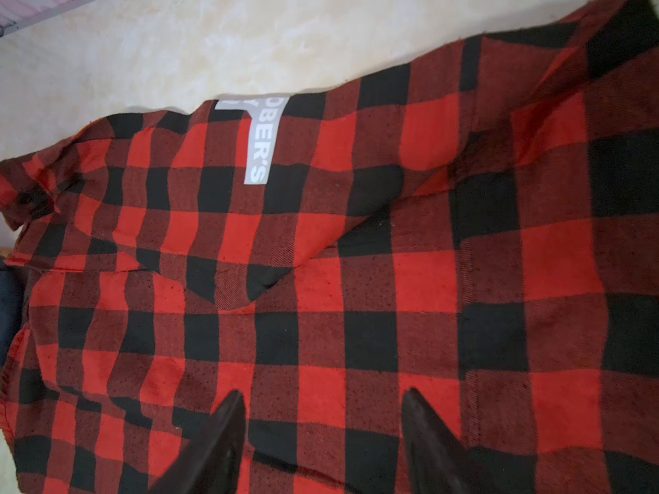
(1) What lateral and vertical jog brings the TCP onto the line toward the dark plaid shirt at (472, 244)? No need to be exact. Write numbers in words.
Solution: ten centimetres right / one centimetre up
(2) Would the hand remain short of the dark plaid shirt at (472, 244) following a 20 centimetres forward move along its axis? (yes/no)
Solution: no
